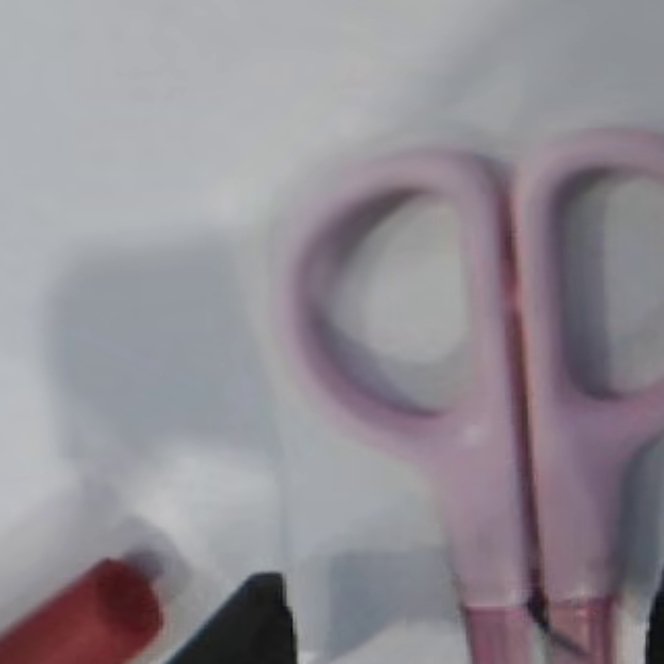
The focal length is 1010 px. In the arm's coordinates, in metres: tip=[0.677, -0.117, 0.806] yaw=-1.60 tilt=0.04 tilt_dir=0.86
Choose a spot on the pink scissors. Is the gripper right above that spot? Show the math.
Pink scissors: at (524, 467)
Where the gripper would land: (466, 586)
Error right in the picture ≈ 0.007 m
Error up in the picture ≈ 0.015 m
Picture right, in the arm's axes = (cos(yaw), sin(yaw)) = (cos(-1.60), sin(-1.60)) = (-0.029, -1.000)
Picture up, in the arm's axes = (-sin(yaw), cos(yaw)) = (1.000, -0.029)
Move = error right · picture right + error up · picture up = 0.007 · (-0.029, -1.000) + 0.015 · (1.000, -0.029) = (0.015, -0.007) m
Goal = tip + move = (0.677, -0.117) + (0.015, -0.007) = (0.692, -0.124) m
Length of the move = √(0.015² + (-0.007)²) = 0.017 m
Lined up (within 0.02 m)? 0.017 < 0.02, so yes
